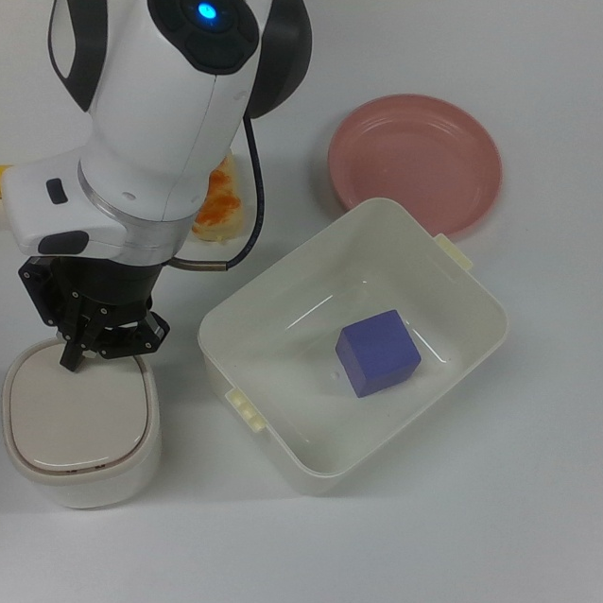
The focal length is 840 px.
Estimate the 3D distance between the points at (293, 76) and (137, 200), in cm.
15.1
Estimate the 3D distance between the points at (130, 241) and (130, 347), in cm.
14.2
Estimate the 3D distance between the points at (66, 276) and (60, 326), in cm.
8.7
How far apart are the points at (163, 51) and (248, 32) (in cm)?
5.4
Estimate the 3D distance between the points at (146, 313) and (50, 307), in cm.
8.3
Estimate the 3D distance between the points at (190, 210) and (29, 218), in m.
0.103
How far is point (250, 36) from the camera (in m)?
0.480
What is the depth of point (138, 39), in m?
0.466
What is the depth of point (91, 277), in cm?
59.7
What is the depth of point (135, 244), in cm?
55.6
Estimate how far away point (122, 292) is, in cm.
60.6
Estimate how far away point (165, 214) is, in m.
0.538
